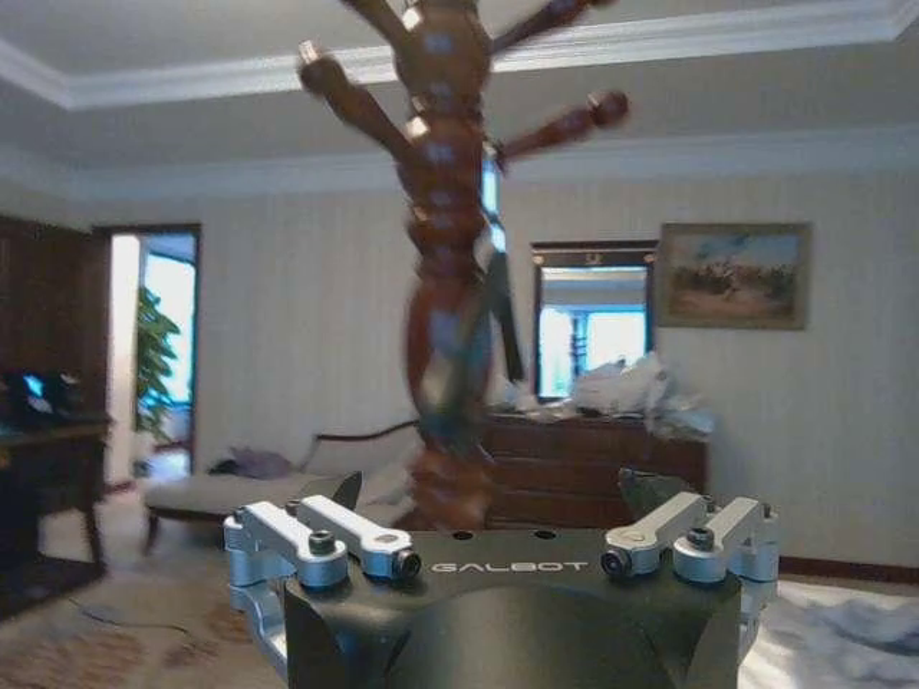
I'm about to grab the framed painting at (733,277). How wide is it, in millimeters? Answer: Around 832 mm across.
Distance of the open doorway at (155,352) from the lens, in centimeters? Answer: Its depth is about 512.8 cm.
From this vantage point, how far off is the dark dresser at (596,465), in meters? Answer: Roughly 2.950 m.
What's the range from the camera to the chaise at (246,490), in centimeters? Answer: That's 321.5 cm.
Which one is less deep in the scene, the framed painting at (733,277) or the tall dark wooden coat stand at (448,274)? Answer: The tall dark wooden coat stand, it seems.
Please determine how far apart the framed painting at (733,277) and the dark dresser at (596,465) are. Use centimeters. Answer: approx 140.2 cm
